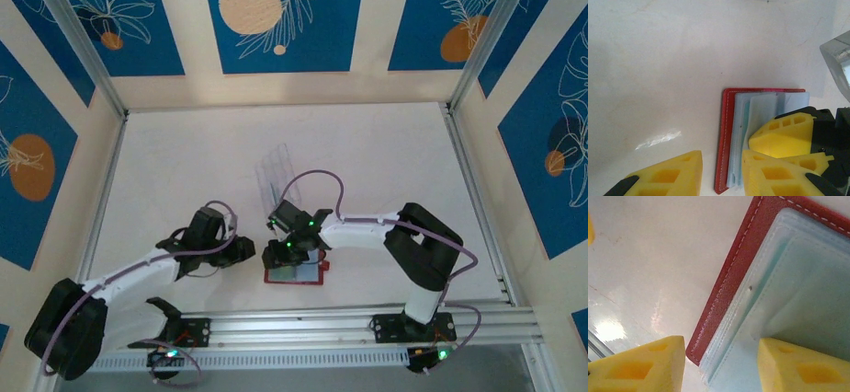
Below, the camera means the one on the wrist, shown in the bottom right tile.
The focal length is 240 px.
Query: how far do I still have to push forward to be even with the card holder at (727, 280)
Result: 20 millimeters
